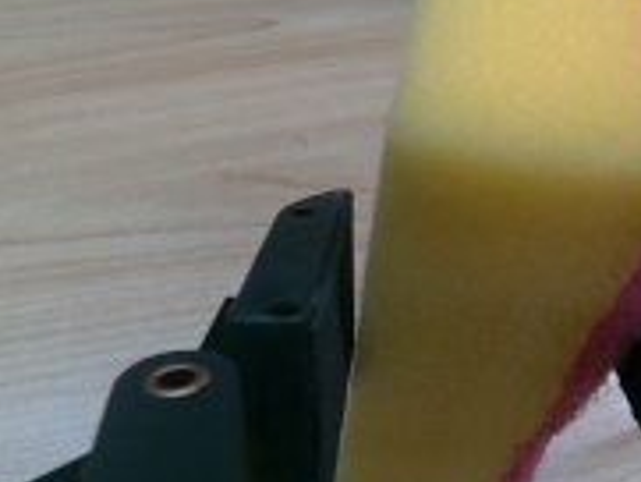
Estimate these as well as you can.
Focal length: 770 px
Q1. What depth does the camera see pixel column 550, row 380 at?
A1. 8.1 centimetres

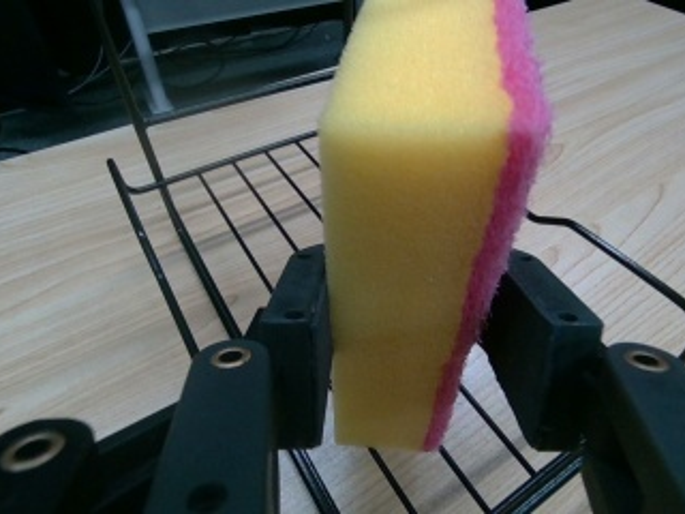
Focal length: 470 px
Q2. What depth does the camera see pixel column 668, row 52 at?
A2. 39.0 centimetres

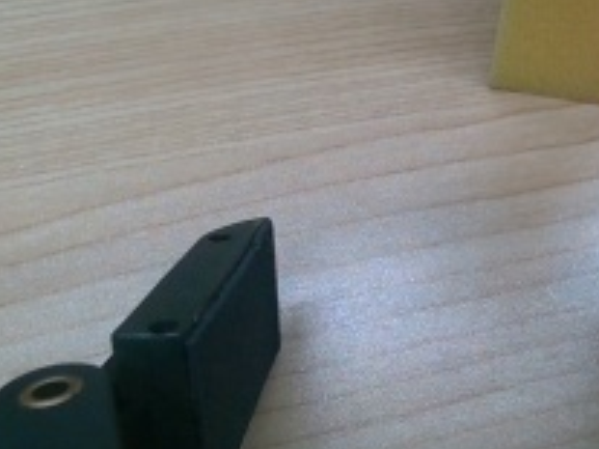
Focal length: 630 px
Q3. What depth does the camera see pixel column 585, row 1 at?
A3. 10.7 centimetres

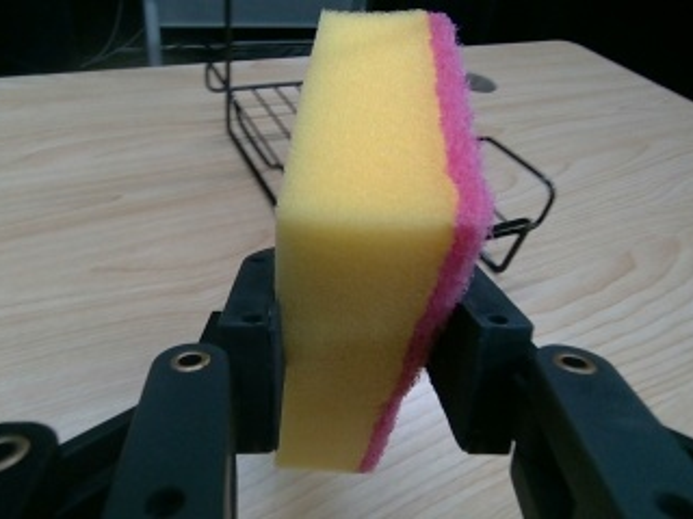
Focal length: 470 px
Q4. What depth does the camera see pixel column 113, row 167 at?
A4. 29.8 centimetres

